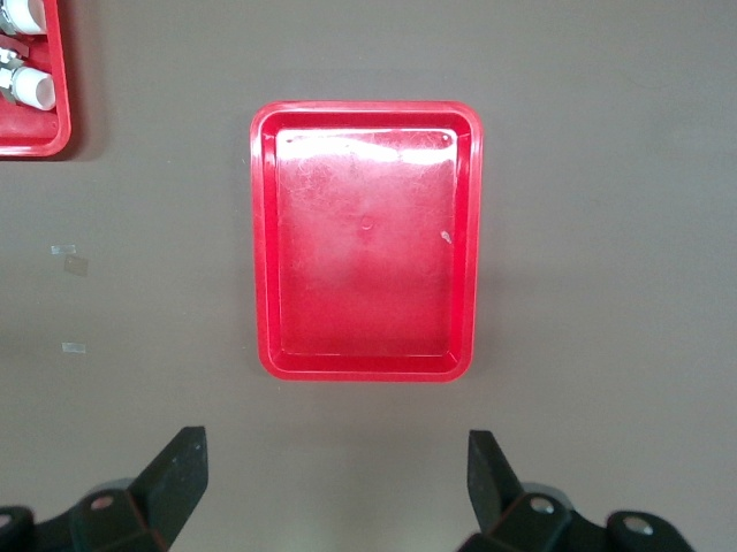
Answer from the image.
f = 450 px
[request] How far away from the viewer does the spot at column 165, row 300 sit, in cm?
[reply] I'd estimate 57.3 centimetres.
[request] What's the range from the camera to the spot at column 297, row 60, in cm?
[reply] Somewhere near 51.5 centimetres.
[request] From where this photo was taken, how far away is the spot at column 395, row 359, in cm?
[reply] It's 57.1 centimetres away.
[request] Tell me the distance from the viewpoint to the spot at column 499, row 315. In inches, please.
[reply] I'd estimate 22.2 inches.
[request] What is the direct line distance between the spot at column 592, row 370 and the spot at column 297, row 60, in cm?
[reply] Close to 53.1 centimetres.
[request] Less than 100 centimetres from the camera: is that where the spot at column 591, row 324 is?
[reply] Yes
